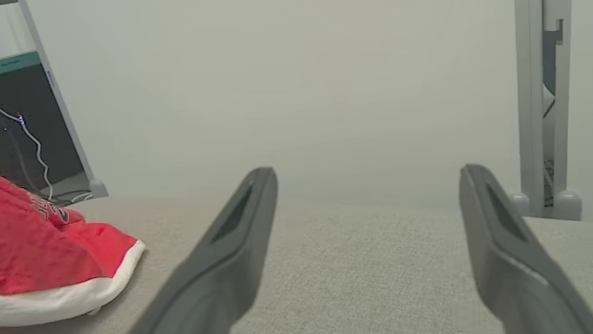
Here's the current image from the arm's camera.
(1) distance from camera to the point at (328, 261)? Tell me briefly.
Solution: The point at (328, 261) has a depth from the camera of 40.3 cm.
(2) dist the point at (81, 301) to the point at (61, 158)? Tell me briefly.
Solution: The point at (81, 301) and the point at (61, 158) sit about 129.7 cm from each other.
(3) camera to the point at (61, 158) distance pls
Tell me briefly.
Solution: Measured from the camera, the point at (61, 158) is 154.8 cm away.
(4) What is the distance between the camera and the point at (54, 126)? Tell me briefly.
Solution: The camera is separated from the point at (54, 126) by 156.1 cm.
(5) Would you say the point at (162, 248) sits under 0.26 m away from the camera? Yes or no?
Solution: no
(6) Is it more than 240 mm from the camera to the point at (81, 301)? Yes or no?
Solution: yes
